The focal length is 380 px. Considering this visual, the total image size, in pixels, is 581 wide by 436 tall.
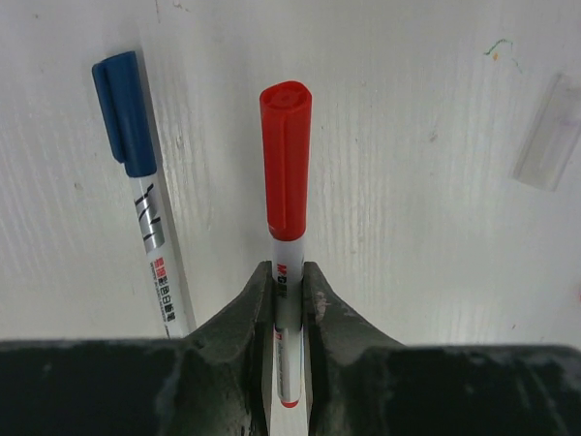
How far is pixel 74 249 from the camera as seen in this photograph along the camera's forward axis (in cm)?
15.2

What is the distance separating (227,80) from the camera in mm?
135

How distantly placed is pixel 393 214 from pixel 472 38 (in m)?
0.072

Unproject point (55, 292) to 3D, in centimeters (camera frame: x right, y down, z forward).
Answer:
(-9.9, 3.1, 15.8)

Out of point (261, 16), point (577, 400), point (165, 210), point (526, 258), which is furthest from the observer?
point (526, 258)

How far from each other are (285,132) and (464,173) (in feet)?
0.328

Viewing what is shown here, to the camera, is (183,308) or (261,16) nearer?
(261,16)

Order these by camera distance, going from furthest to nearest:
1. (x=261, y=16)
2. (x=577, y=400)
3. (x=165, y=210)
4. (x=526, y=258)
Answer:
(x=526, y=258) > (x=165, y=210) > (x=261, y=16) > (x=577, y=400)

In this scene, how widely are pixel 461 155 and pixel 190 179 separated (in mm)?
109

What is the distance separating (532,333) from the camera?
0.193m

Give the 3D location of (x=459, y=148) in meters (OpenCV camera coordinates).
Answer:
(0.069, -0.028, 0.152)

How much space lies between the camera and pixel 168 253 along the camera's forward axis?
0.149m

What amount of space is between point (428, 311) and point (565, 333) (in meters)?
0.081

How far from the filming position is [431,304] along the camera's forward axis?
0.590ft

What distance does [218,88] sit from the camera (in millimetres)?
136

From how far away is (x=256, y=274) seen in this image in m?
0.128

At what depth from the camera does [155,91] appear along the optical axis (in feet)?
0.439

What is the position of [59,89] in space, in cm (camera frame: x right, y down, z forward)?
(-8.0, -4.4, 13.1)

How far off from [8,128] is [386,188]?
14.3 cm

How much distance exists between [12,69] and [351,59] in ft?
0.382

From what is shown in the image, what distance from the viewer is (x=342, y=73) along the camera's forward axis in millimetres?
138

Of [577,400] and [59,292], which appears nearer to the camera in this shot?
[577,400]

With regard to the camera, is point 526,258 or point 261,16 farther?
point 526,258
